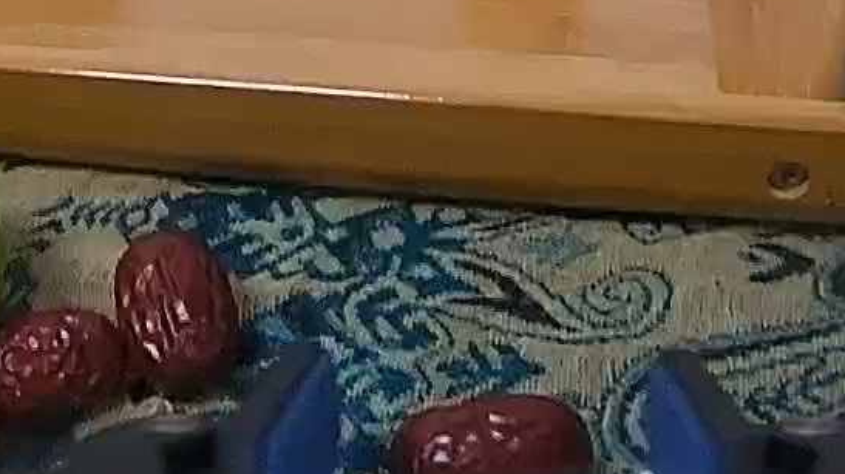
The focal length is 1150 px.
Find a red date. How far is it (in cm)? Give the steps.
Position in the image: (464, 457)
Edges: (391, 471), (586, 430)
Size in the image = √((586 − 391)² + (471 − 430)²) = 199 px
Physical size ≈ 3.1 cm
Depth = focal length × physical size / size in the image = 1150 × 3.1 / 199 = 17.9 cm
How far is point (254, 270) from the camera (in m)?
0.218
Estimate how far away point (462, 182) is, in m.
0.231
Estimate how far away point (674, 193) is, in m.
0.226
